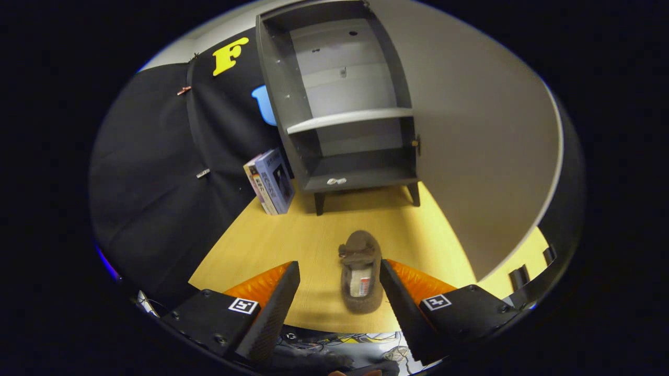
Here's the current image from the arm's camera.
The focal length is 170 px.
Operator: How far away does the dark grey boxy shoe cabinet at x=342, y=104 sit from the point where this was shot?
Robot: The dark grey boxy shoe cabinet at x=342, y=104 appears at a camera distance of 579 mm.
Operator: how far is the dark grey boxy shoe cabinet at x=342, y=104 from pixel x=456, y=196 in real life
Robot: In the real scene, pixel x=456, y=196 and the dark grey boxy shoe cabinet at x=342, y=104 are separated by 562 mm, point to point.
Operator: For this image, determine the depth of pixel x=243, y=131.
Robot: The photo places pixel x=243, y=131 at a depth of 789 mm.
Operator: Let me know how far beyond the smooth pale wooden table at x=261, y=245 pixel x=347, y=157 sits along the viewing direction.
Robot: Along the optical axis, pixel x=347, y=157 is offset behind the smooth pale wooden table at x=261, y=245 by 186 mm.
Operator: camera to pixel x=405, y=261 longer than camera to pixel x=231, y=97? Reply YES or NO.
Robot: NO.
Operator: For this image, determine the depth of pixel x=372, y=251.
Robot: The distance between the lens and pixel x=372, y=251 is 361 mm.
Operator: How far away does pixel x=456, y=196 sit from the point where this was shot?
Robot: From the viewpoint of this photo, pixel x=456, y=196 is 232 mm away.
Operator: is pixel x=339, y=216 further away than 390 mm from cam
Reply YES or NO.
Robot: YES.
